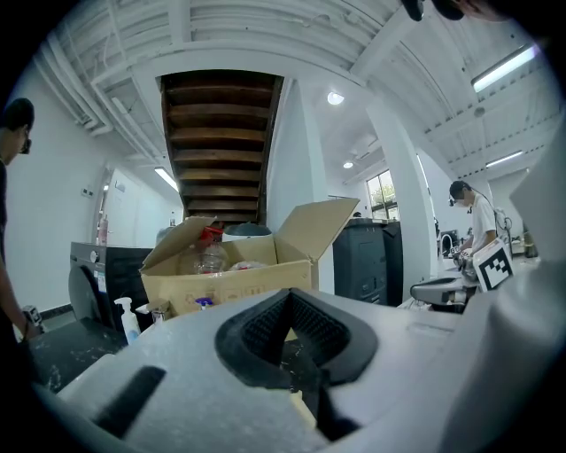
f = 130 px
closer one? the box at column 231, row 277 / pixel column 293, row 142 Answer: box at column 231, row 277
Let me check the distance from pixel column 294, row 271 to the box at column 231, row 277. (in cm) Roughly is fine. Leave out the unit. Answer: 17
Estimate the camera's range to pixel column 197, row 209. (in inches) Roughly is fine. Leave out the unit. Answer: 77
